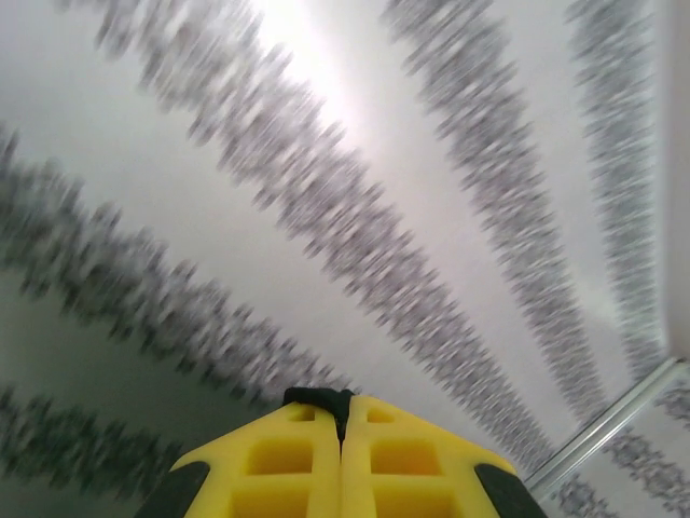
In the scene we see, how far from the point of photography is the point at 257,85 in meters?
0.243

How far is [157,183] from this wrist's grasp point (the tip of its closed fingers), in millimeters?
202

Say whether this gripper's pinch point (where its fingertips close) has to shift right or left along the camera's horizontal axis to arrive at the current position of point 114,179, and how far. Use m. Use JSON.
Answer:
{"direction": "left", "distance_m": 0.125}

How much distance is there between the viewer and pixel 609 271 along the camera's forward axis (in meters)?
0.559

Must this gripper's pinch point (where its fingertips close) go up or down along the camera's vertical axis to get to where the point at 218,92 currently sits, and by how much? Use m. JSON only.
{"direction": "up", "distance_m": 0.129}

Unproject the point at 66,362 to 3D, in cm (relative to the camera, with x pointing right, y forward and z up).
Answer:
(-18.0, 27.8, -6.6)

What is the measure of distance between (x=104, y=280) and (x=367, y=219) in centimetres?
18.7

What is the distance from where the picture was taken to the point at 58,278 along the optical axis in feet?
0.815

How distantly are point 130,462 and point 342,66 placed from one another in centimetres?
34.8

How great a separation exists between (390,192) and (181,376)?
0.706 feet

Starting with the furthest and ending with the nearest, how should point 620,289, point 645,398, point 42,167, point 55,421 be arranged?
point 645,398
point 620,289
point 55,421
point 42,167

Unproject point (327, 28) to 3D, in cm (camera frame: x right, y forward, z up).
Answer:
(-0.6, 24.4, 13.5)

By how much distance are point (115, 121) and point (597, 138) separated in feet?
1.367

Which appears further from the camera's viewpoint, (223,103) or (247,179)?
(247,179)

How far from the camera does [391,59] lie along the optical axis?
0.891 feet

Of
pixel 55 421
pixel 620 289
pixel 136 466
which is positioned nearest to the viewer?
pixel 55 421

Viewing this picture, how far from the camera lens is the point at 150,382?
31.7 centimetres

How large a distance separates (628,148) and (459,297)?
236mm

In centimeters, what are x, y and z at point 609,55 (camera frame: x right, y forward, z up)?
(23.2, 35.8, 17.7)

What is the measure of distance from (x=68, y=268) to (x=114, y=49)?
4.96 inches

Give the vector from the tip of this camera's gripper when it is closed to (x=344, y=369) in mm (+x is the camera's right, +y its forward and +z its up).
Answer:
(6, 321, -70)

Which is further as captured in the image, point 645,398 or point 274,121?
point 645,398

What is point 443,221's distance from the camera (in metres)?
0.371

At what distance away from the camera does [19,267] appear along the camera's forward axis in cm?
23.5

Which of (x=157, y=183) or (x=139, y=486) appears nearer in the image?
(x=157, y=183)

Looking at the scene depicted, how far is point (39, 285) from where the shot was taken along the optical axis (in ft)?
0.805

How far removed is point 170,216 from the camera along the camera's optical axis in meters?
0.260
